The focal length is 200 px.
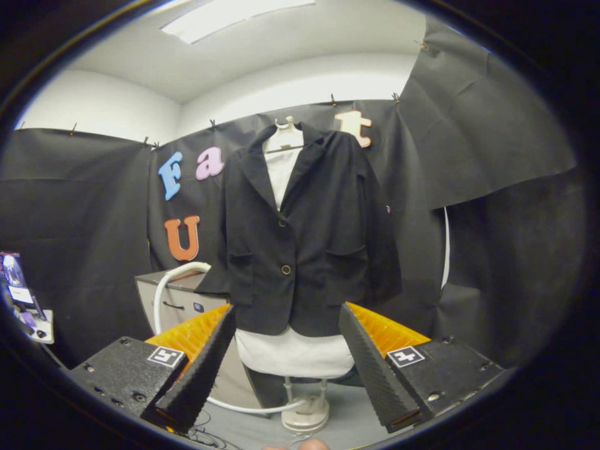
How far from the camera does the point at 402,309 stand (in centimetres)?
80.3

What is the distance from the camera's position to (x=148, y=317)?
0.61m

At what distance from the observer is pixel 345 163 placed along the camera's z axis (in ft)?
1.54

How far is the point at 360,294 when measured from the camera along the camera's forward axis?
0.42m

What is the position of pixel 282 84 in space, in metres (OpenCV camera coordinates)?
(-0.119, -1.284, 1.203)

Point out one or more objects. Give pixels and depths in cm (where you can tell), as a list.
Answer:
- white hose (157, 307): 48.9 cm
- white dress form (295, 354): 39.5 cm
- black cloth wall (74, 219)

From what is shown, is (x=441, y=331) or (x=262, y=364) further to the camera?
(x=441, y=331)

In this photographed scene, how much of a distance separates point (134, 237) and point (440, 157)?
1710 mm

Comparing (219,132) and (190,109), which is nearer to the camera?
(219,132)

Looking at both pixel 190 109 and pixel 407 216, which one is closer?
pixel 407 216

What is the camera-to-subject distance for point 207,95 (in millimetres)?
1382

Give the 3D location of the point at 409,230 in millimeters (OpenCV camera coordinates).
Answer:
(510, 27, 836)

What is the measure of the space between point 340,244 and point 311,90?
131.9 centimetres

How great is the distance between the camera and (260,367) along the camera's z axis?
1.303 ft

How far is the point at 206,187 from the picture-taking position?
106.1 cm

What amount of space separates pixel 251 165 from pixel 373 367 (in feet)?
1.78

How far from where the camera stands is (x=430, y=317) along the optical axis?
2.452 ft

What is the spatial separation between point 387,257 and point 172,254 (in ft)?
4.03
